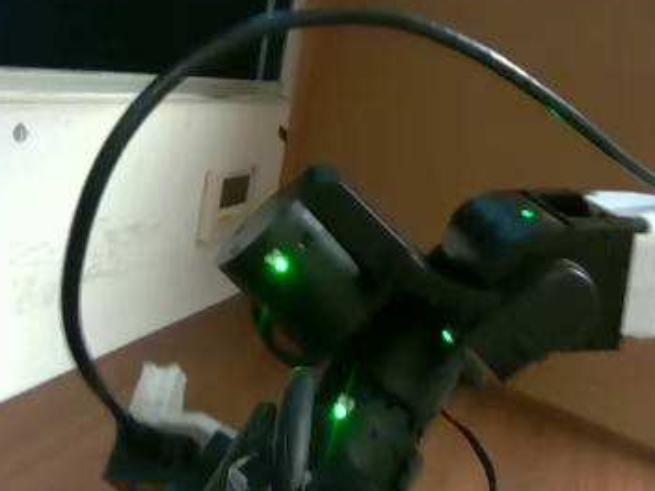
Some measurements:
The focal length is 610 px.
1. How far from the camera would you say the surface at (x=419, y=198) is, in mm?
1019
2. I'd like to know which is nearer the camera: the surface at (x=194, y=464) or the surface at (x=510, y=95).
surface at (x=194, y=464)
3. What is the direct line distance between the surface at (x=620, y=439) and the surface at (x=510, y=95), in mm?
547
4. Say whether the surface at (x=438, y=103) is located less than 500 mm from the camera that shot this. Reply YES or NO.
NO.
